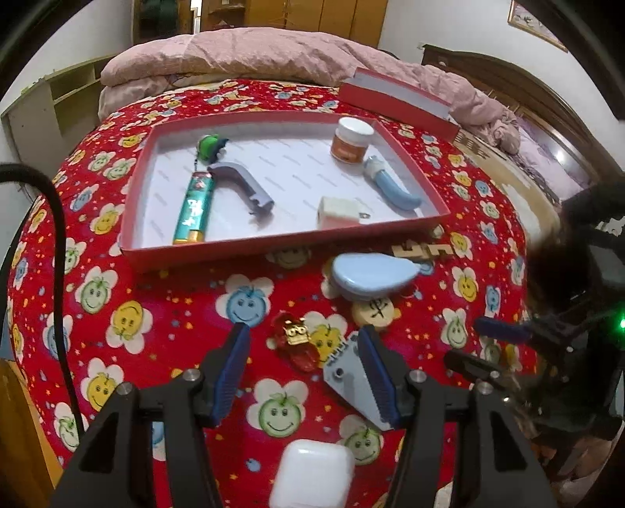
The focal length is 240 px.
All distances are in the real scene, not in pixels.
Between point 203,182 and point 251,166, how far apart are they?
0.057 meters

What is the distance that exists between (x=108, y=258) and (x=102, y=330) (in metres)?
0.060

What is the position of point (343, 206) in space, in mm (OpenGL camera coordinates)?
(32, 47, -179)

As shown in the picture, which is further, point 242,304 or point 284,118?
point 284,118

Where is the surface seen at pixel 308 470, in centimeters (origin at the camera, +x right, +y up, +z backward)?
(0.3, -11.1, -9.6)

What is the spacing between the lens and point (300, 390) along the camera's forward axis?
135mm

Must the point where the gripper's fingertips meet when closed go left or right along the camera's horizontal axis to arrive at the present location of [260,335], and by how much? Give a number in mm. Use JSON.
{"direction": "left", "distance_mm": 27}

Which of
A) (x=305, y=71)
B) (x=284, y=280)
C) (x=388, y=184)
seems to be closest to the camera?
(x=284, y=280)

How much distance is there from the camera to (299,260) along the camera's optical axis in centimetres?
18.0

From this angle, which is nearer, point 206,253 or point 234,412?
point 234,412

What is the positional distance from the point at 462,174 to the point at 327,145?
0.243 m

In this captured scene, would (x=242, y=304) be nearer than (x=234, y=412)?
No

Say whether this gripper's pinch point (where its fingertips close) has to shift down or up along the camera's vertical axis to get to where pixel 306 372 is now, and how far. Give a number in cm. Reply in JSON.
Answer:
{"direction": "down", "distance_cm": 3.2}

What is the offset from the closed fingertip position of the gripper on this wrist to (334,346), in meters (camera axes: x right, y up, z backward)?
(0.022, -0.018, -0.022)

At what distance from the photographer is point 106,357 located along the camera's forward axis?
0.380 ft

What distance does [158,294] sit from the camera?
0.147 meters

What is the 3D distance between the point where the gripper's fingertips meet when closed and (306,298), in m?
0.037

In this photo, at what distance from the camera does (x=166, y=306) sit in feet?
0.474

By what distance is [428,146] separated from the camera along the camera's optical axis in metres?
0.355

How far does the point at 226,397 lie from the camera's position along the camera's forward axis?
0.076 metres

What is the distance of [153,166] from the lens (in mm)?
200

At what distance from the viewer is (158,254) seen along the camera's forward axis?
0.435 feet

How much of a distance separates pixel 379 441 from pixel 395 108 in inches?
21.60

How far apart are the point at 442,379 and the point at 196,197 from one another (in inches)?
9.69

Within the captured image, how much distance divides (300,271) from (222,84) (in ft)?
1.806

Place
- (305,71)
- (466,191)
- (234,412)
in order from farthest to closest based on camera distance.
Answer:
(305,71)
(466,191)
(234,412)

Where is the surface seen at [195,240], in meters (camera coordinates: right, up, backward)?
(-0.077, 0.019, -0.159)
